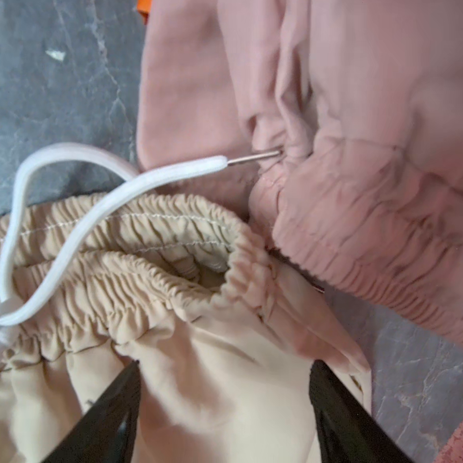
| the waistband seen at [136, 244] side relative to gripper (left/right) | left |
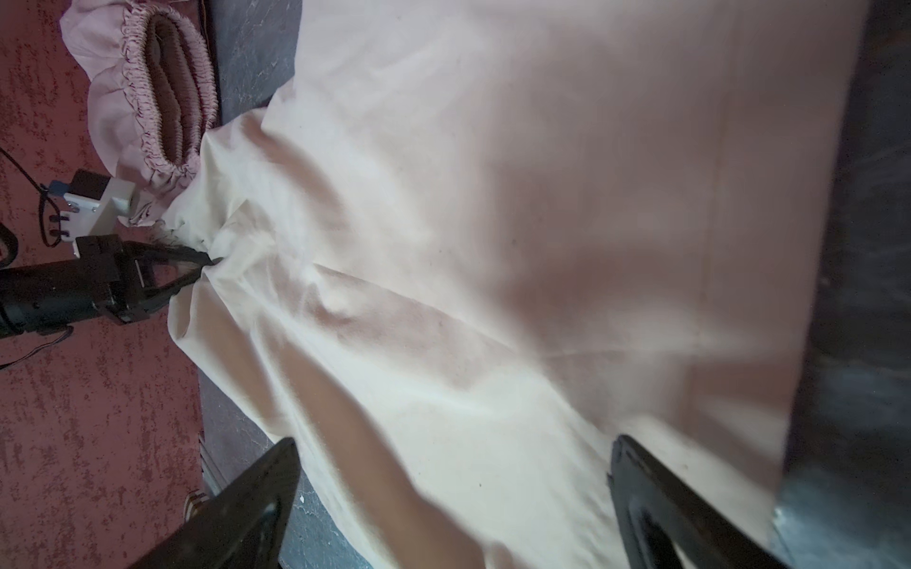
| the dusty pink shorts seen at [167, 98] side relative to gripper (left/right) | left |
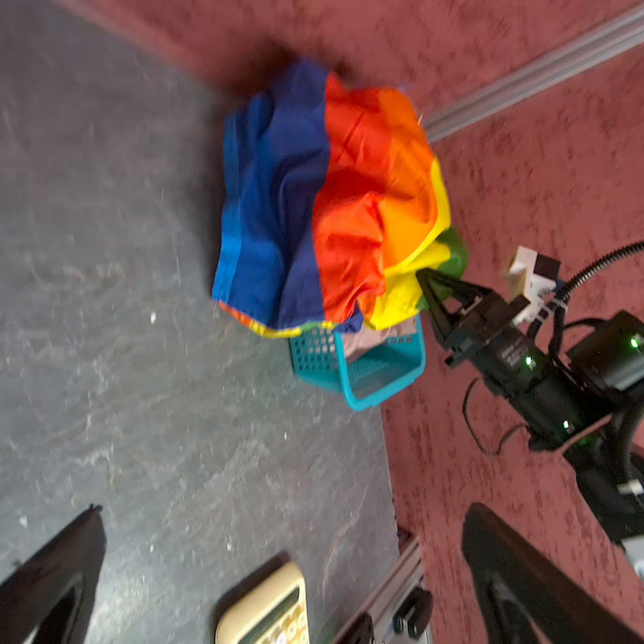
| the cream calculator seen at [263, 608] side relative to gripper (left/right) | left |
